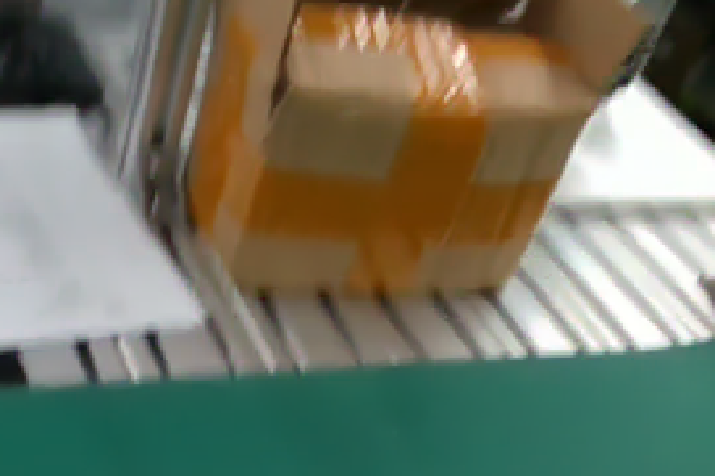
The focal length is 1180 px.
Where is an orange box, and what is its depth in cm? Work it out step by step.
Position in the image: (416, 64)
Edges: (205, 99), (576, 138)
Size in the image = √((576 − 205)² + (138 − 99)²) = 373 px
Actual size ≈ 22.1 cm
Depth = focal length × actual size ÷ size in the image = 1180 × 22.1 ÷ 373 = 69.9 cm
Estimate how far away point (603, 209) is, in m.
0.899
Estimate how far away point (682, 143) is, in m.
1.012
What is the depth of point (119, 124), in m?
0.739
